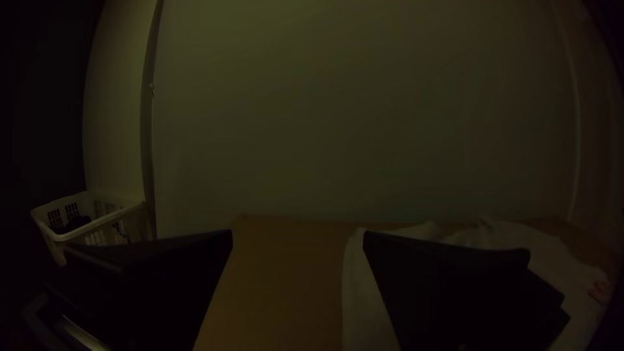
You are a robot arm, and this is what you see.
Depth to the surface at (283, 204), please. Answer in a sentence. The surface at (283, 204) sits about 23.8 in away.
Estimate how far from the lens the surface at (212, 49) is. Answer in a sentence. I'd say 21.5 in.
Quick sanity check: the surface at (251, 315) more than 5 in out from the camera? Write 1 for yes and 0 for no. 1
